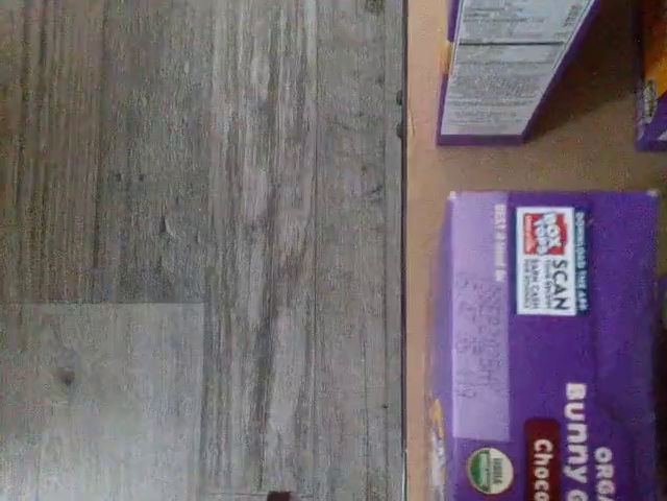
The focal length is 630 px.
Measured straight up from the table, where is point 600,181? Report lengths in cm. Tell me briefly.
Its height is 0.0 centimetres.
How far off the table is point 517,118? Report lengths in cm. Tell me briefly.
It's 4.7 centimetres up.
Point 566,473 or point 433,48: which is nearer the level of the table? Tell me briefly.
Point 433,48 is lower.
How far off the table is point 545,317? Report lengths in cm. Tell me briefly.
Its height is 20.3 centimetres.
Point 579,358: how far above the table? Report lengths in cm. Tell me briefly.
It's 20.3 centimetres up.
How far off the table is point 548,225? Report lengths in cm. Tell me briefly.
Its height is 20.2 centimetres.
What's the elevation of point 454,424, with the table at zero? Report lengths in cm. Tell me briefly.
It's 20.1 centimetres up.
